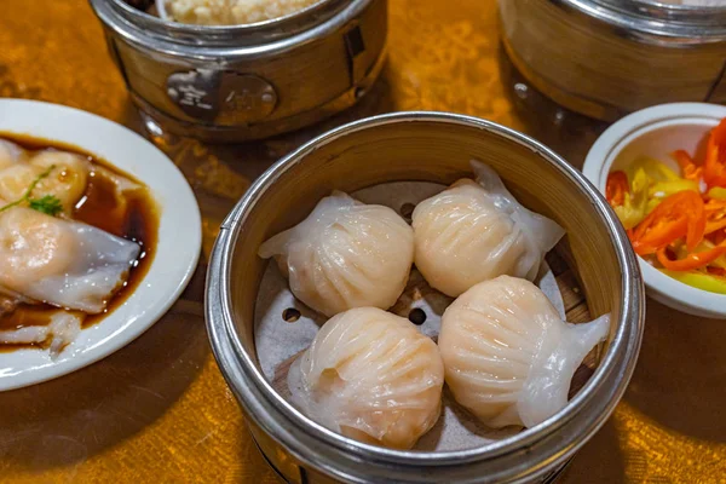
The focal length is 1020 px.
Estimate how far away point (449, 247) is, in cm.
38.4
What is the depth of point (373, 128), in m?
0.383
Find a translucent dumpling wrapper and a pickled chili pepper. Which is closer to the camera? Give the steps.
Translucent dumpling wrapper: pixel (512, 352), depth ≈ 35.1 cm
Pickled chili pepper: pixel (672, 224), depth ≈ 39.3 cm
Depths: 35.1 < 39.3
Closer to the camera: translucent dumpling wrapper
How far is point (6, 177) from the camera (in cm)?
43.1
